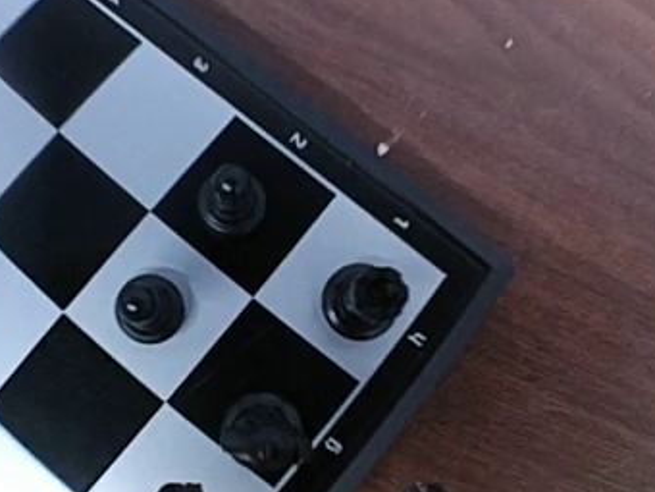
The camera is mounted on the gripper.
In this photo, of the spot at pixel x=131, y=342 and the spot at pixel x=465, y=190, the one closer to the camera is the spot at pixel x=131, y=342.
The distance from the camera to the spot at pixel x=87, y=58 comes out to 155mm.
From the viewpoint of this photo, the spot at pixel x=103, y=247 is 147mm away.
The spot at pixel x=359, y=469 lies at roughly 147mm from the camera.
